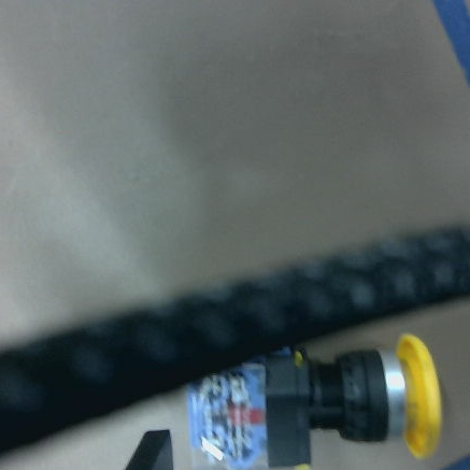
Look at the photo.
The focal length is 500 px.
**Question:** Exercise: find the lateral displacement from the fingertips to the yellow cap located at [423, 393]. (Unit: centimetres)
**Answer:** Right 3.3 centimetres.

